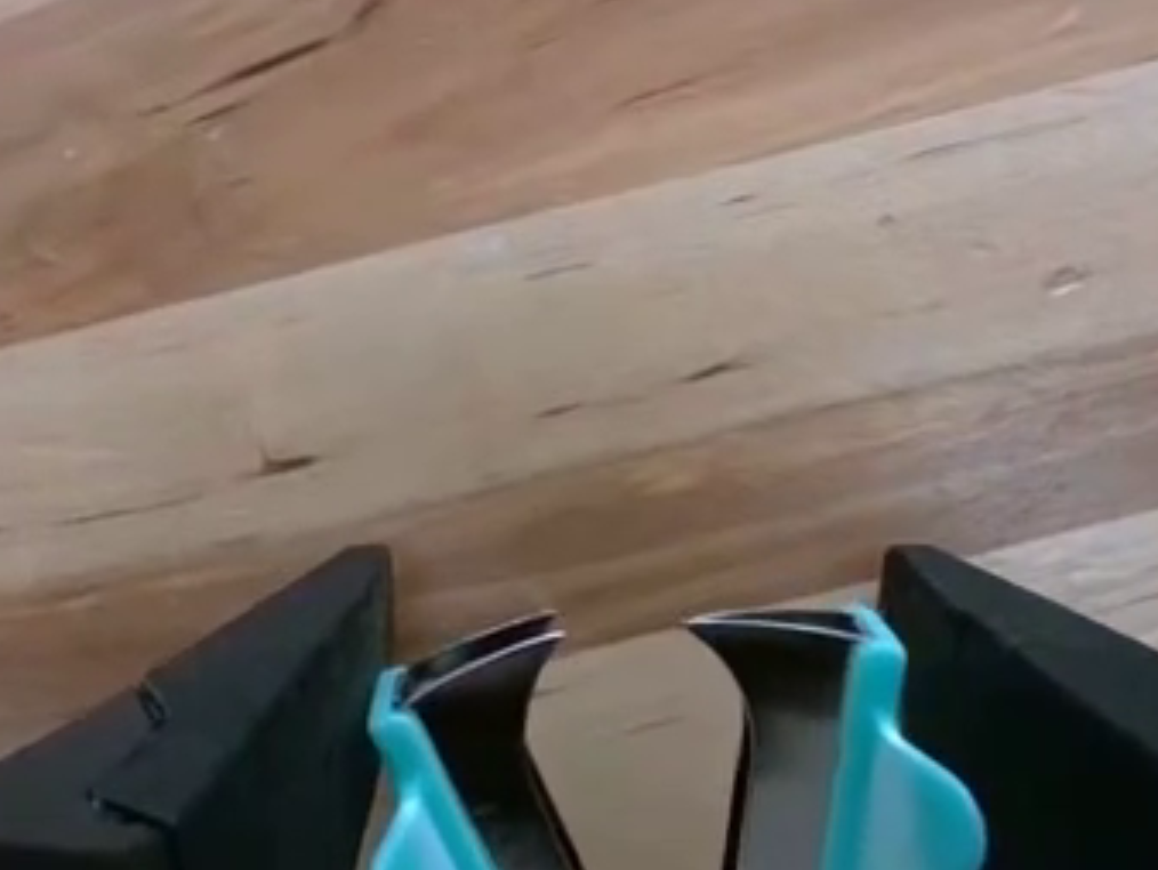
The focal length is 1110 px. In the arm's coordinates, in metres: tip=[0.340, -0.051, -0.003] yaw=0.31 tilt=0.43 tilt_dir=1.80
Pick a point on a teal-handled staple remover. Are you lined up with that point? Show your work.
Teal-handled staple remover: at (799, 813)
Where the gripper would land: (635, 608)
Error right in the image ~ 0.009 m
Error up in the image ~ -0.013 m
Image right, in the arm's axes = (cos(yaw), sin(yaw)) = (cos(0.31), sin(0.31)) = (0.952, 0.305)
Image up, in the arm's axes = (-sin(yaw), cos(yaw)) = (-0.305, 0.952)
Move = error right * image right + error up * image up = 0.009 * (0.952, 0.305) + (-0.013) * (-0.305, 0.952) = (0.013, -0.010) m
New position = tip + move = (0.340, -0.051) + (0.013, -0.010) = (0.353, -0.061) m
Length of the move = sqrt(0.013**2 + (-0.010)**2) = 0.016 m
Lined up (within 0.02 m)? 0.016 < 0.02, so yes
